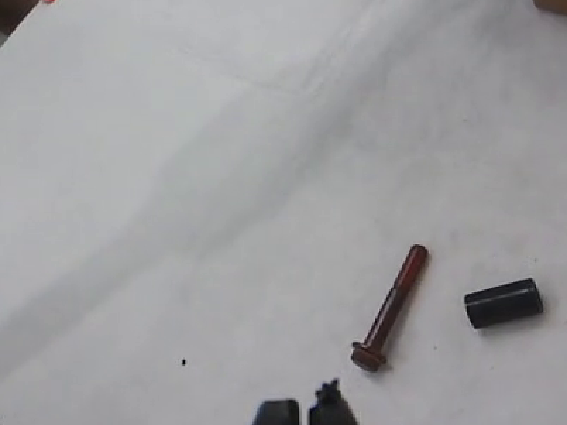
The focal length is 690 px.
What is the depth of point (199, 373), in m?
0.433
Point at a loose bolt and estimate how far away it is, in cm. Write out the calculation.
Position in the image: (389, 307)
Endpoints: (362, 369), (413, 245)
Span in the image = sqrt((413 - 362)**2 + (369 - 245)**2) = 134 px
Physical span ~ 7.5 cm
Distance from the camera = focal length * physical span / span in the image = 690 * 7.5 / 134 = 38.6 cm
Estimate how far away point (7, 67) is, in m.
0.716
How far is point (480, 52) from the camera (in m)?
0.432
